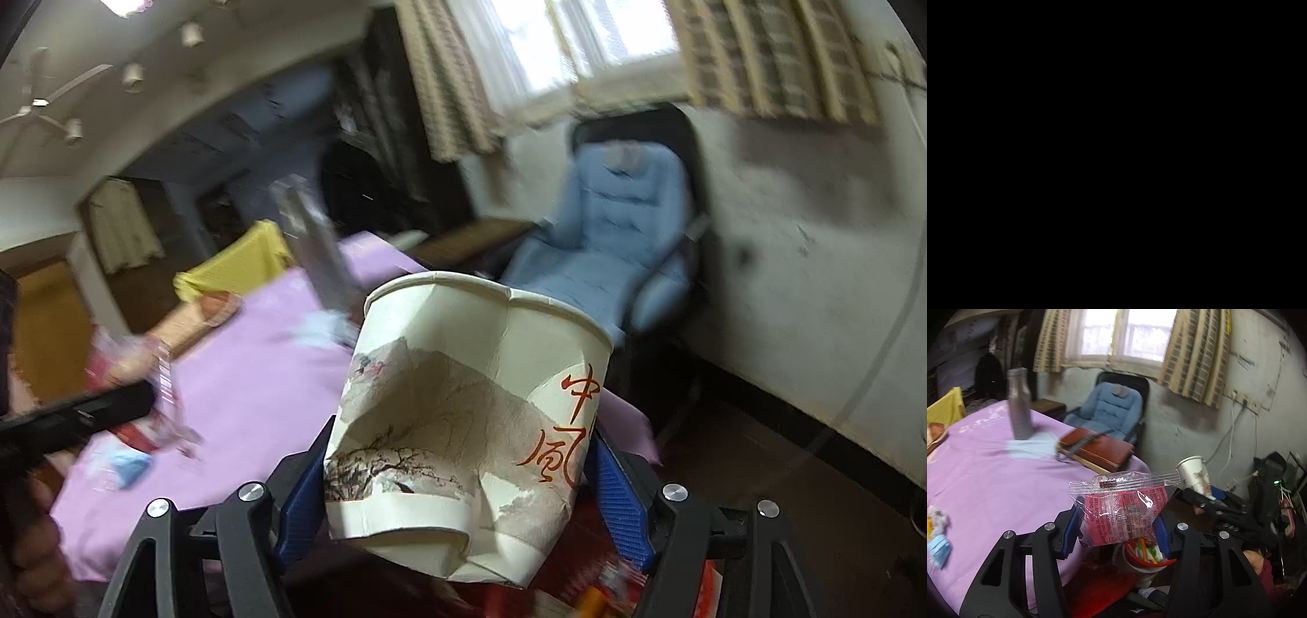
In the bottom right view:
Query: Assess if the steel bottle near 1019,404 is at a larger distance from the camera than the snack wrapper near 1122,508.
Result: yes
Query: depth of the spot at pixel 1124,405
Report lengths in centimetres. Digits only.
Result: 97.7
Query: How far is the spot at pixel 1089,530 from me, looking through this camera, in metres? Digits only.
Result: 0.090
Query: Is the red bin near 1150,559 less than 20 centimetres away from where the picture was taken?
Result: no
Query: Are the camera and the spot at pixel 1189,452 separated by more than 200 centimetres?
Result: no
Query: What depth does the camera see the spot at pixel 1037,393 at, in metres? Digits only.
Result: 1.606
